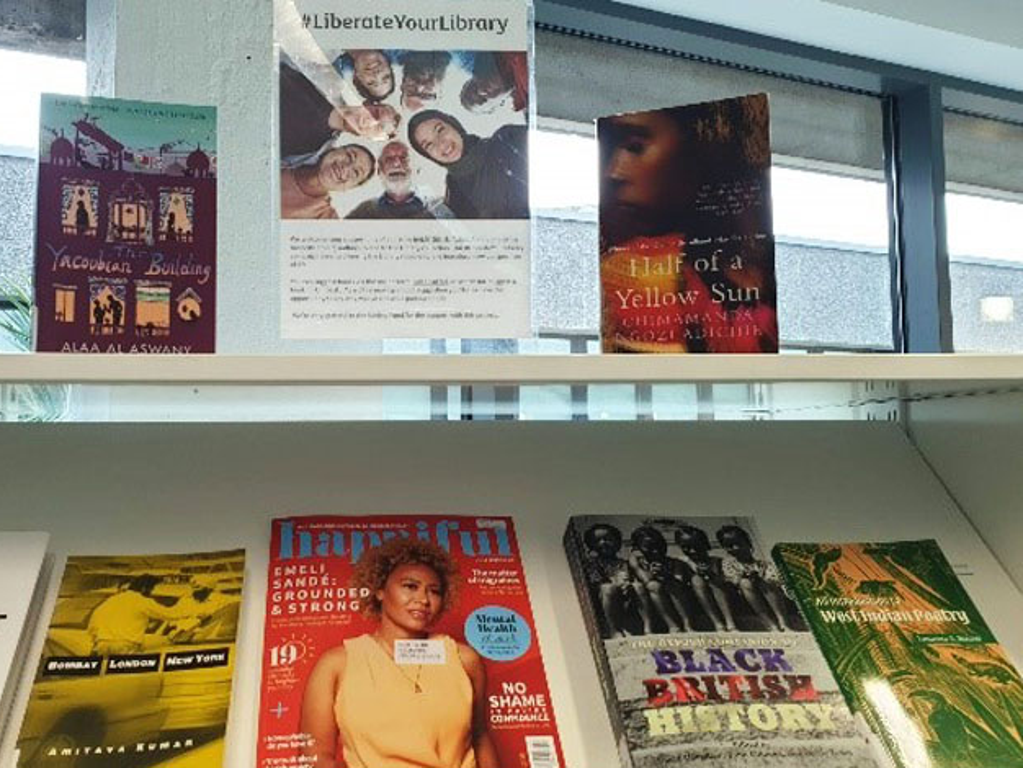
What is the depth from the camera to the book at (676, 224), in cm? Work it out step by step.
Edge pixels: (688, 104), (688, 352)
Actual size across the line of sight ≈ 27.3 cm
Size in the image = 352 - 104 = 248 px
Focal length ≈ 880 px
Distance from the camera = focal length · actual size / size in the image = 880 · 27.3 / 248 = 96.9 cm
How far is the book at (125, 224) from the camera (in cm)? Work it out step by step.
Edge pixels: (125, 99), (125, 352)
Actual size across the line of sight ≈ 26.5 cm
Size in the image = 352 - 99 = 253 px
Distance from the camera = focal length · actual size / size in the image = 880 · 26.5 / 253 = 92.2 cm
